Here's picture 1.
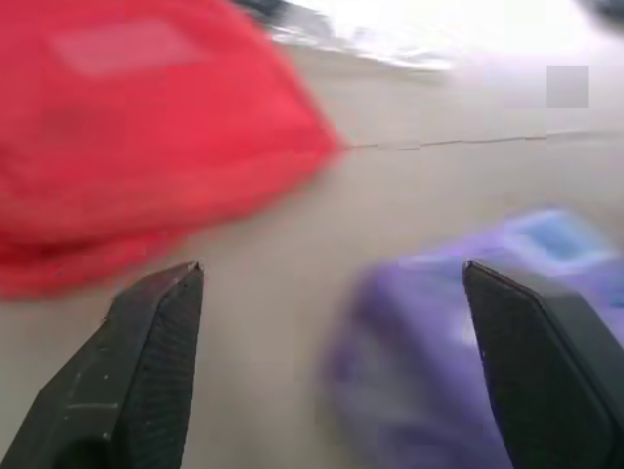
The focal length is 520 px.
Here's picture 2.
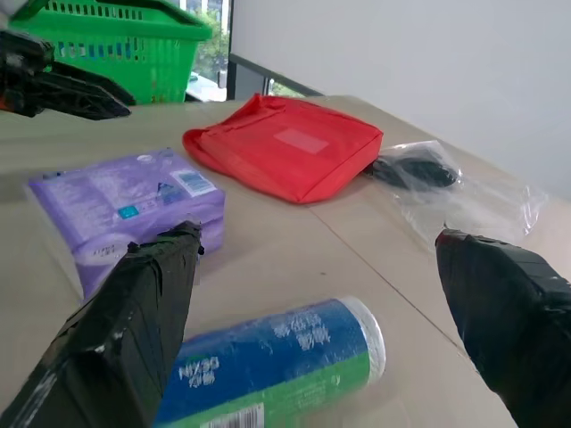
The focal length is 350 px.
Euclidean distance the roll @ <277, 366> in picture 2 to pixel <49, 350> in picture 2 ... 5.3 inches.
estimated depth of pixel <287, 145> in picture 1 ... 9.8 inches.
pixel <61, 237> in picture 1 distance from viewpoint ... 7.2 inches.
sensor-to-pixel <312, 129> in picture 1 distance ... 10.3 inches.
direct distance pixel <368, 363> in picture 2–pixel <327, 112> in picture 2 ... 16.2 inches.
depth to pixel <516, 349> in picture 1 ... 3.1 inches.
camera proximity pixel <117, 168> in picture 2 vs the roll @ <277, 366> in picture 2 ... The roll @ <277, 366> in picture 2.
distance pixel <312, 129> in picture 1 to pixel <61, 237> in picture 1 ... 5.2 inches.
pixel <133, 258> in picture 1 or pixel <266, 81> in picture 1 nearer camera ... Pixel <133, 258> in picture 1.
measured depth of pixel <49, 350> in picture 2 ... 2.2 inches.
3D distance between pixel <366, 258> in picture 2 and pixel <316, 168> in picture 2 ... 5.0 inches.
